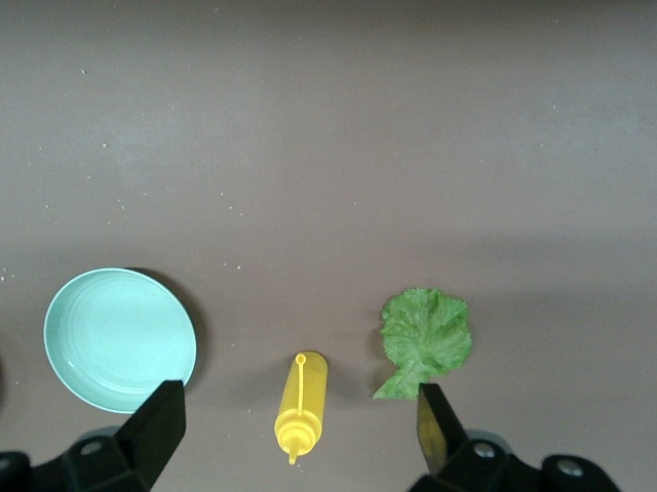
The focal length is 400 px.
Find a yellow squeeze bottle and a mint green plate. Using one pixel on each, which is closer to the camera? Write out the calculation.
Yellow squeeze bottle: pixel (304, 404), depth ~ 40.8 cm
Mint green plate: pixel (120, 339), depth ~ 52.7 cm
Comparison: 40.8 < 52.7
Answer: yellow squeeze bottle
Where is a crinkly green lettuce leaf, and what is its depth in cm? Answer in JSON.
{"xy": [426, 339], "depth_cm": 50.5}
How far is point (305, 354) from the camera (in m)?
0.518
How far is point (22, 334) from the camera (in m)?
0.537
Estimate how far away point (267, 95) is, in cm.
47.3
